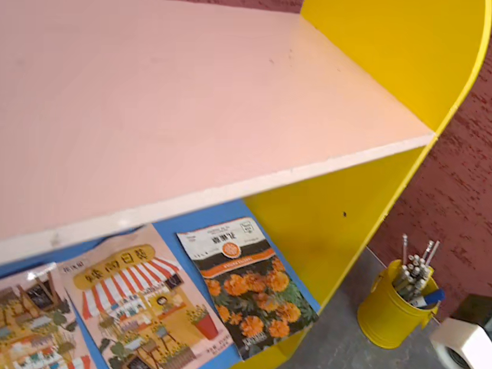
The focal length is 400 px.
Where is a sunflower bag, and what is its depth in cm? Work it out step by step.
Location: (263, 309)
Endpoints: (218, 224), (281, 339)
Apparent span = √((281 - 218)² + (339 - 224)²) = 131 px
True span ≈ 16.7 cm
Depth = focal length · true span / apparent span = 400 · 16.7 / 131 = 51.0 cm
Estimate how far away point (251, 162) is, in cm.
22.4
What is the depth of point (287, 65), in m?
0.332
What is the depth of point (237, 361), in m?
0.424
